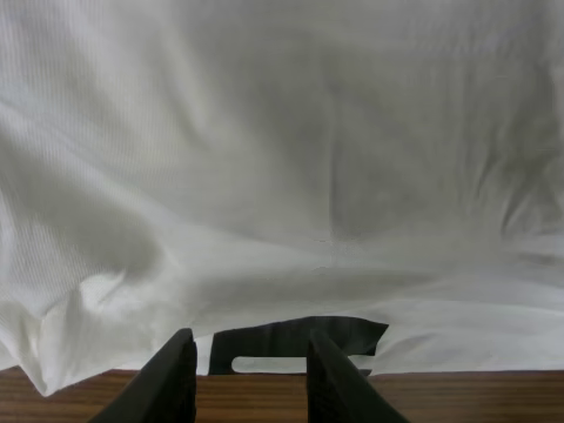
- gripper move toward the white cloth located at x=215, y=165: Left: 1 inch, up: 1 inch, forward: 2 inches.
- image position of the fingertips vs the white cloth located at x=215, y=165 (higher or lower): Lower.
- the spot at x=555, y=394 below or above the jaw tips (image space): Below.
